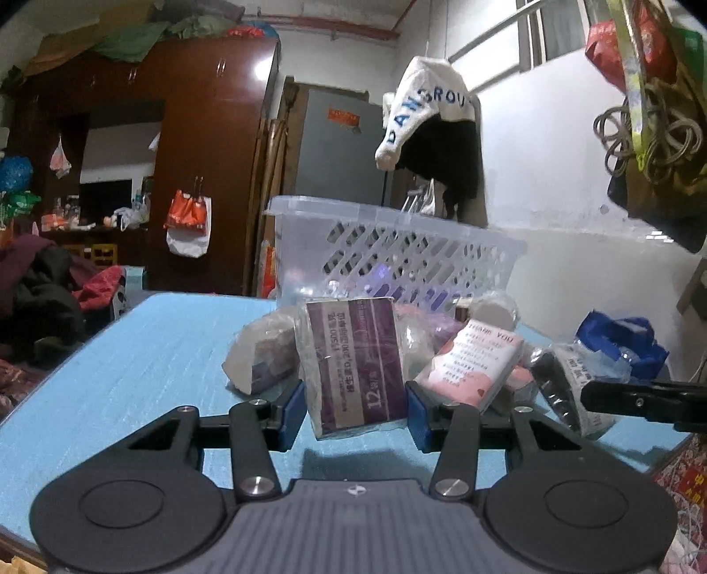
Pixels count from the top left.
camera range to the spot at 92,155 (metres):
2.133
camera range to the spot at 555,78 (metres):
0.776
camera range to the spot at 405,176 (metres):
2.526
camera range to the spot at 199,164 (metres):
2.037
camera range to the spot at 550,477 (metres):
0.056
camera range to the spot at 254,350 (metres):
0.189
